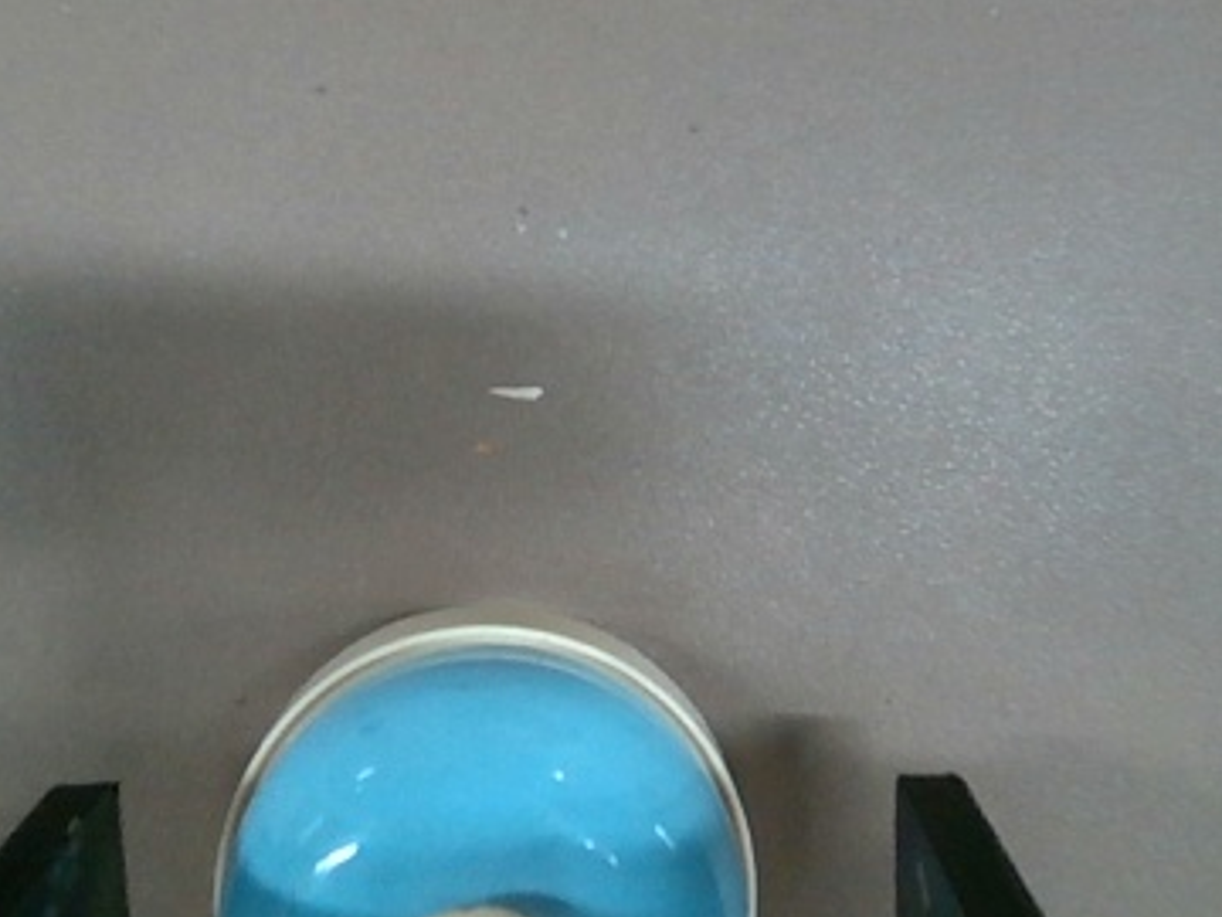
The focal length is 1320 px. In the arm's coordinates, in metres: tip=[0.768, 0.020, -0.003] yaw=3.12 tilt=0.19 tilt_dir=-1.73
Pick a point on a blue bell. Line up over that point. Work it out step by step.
Blue bell: at (487, 911)
Where the gripper would land: (508, 802)
Gap right in the picture ≈ -0.002 m
Gap up in the picture ≈ -0.001 m
Picture right, in the arm's axes = (cos(yaw), sin(yaw)) = (cos(3.12), sin(3.12)) = (-1.000, 0.022)
Picture up, in the arm's axes = (-sin(yaw), cos(yaw)) = (-0.022, -1.000)
Move = gap right × picture right + gap up × picture up = -0.002 × (-1.000, 0.022) + (-0.001) × (-0.022, -1.000) = (0.002, 0.001) m
Goal = tip + move = (0.768, 0.020) + (0.002, 0.001) = (0.770, 0.021) m
Distance to move = √(0.002² + 0.001²) = 0.002 m
Already lined up (within 0.02 m)? 0.002 < 0.02, so yes
